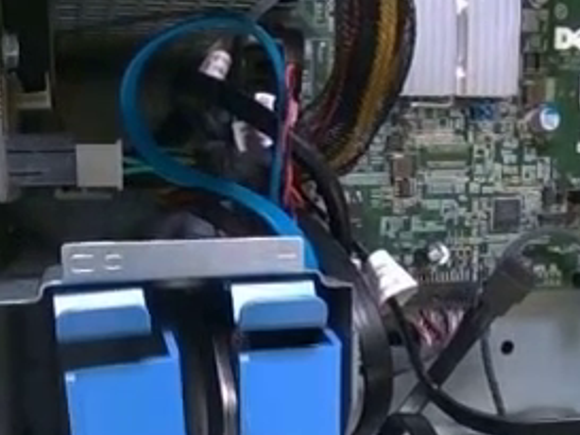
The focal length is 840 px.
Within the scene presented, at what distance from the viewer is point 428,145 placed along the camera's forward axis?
1.006 ft

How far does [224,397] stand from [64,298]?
0.115ft

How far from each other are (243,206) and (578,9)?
17.9 cm

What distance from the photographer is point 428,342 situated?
0.302 m

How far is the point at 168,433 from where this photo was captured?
0.492 ft

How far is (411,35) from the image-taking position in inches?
8.92

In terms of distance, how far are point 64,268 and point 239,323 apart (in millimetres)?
32

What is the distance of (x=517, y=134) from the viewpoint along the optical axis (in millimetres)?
316

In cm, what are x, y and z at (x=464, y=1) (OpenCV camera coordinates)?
(5.8, -7.2, 30.0)

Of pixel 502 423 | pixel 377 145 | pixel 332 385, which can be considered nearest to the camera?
pixel 332 385

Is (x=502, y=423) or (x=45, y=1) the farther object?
(x=502, y=423)

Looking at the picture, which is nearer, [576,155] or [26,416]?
[26,416]

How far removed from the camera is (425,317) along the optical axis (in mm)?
304

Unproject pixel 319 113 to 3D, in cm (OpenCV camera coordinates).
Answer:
(0.8, -2.8, 23.6)

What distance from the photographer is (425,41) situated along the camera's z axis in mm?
297

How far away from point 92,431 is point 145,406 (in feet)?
0.034

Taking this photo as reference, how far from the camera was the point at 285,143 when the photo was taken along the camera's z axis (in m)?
0.203

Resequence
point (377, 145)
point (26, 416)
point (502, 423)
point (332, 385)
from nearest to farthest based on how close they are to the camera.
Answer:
point (332, 385) < point (26, 416) < point (377, 145) < point (502, 423)

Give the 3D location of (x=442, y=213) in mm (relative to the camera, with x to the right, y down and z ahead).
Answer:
(55, -1, 310)

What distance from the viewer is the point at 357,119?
23.2 centimetres

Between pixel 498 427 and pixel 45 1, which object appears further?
pixel 498 427

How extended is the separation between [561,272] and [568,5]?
9.7cm
